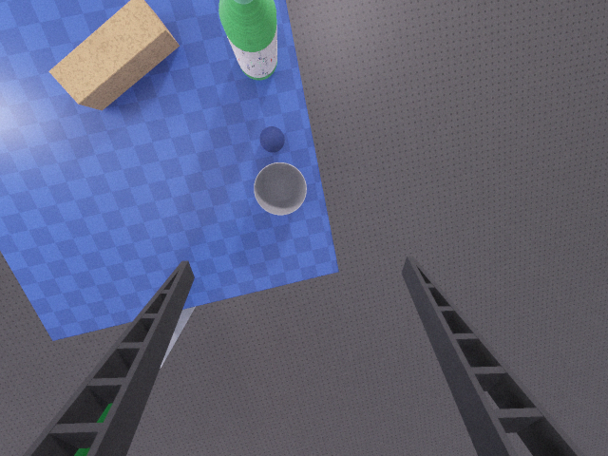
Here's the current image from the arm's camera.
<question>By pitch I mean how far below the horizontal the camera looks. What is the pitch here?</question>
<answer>approximately 74 degrees</answer>
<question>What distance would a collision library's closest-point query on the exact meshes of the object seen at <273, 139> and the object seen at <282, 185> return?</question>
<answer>approximately 20 millimeters</answer>
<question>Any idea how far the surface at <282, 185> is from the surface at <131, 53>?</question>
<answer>approximately 290 millimeters</answer>
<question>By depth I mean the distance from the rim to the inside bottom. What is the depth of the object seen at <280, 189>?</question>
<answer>approximately 67 millimeters</answer>
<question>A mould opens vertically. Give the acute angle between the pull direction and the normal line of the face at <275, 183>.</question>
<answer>approximately 0 degrees</answer>
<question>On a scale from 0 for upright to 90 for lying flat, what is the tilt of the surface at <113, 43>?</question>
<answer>approximately 90 degrees</answer>
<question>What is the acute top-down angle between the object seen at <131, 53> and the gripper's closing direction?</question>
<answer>approximately 35 degrees</answer>
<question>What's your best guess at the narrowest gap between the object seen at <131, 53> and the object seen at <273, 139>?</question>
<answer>approximately 181 millimeters</answer>
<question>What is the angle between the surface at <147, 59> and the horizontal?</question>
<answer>approximately 90 degrees</answer>
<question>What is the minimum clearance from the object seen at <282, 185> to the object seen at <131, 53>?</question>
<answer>approximately 229 millimeters</answer>
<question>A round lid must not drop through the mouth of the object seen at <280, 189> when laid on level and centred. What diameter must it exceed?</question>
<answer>approximately 83 millimeters</answer>
